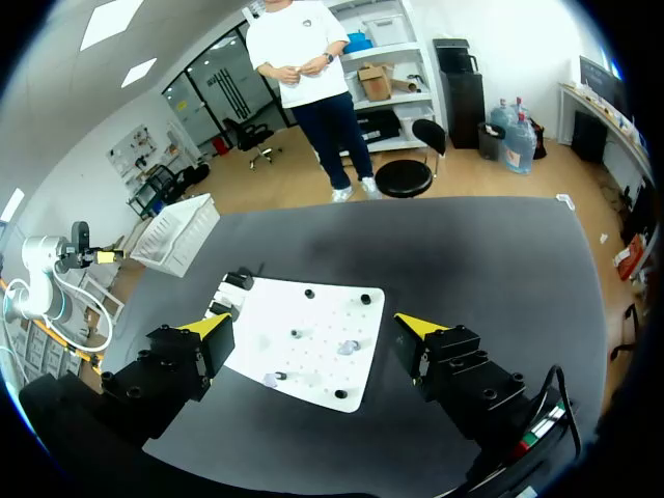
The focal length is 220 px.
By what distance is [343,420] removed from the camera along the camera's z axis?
0.594 ft

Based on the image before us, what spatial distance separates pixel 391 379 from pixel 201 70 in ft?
15.675

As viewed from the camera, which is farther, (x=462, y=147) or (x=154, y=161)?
(x=154, y=161)

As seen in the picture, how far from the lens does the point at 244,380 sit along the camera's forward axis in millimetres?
253

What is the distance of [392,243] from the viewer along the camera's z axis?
0.318 m

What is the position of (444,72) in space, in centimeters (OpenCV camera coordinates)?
(98.3, -133.9, 112.4)

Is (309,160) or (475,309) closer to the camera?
(475,309)

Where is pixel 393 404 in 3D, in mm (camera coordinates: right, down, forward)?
(78, 172, 176)

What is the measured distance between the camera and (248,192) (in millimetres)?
2422

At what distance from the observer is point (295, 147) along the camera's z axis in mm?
2817

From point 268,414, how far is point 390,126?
79.73 inches

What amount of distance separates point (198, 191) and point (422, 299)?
3.907 meters

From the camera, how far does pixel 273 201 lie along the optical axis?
81.00 inches

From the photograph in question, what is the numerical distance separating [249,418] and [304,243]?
0.301m

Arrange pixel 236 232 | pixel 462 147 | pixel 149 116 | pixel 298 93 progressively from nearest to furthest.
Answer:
1. pixel 236 232
2. pixel 298 93
3. pixel 462 147
4. pixel 149 116

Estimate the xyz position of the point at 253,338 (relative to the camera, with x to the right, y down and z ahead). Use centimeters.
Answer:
(-9.6, 14.1, 28.7)

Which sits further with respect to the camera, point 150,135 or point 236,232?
point 150,135

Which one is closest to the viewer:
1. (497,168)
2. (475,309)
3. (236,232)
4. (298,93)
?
(475,309)

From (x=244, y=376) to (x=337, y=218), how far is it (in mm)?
308

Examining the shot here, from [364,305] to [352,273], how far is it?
60 mm

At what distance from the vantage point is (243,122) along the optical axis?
3693 millimetres

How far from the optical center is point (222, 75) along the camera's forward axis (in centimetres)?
286.7

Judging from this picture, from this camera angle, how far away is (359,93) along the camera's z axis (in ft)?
4.651
